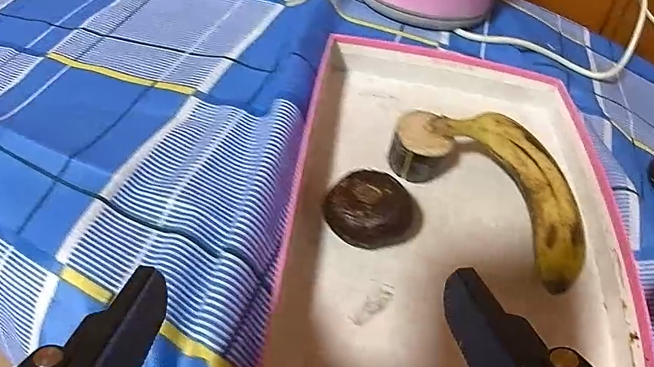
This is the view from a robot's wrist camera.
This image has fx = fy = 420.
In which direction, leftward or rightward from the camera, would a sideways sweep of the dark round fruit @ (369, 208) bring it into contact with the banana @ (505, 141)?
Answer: rightward
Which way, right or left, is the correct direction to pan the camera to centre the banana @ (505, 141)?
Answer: right
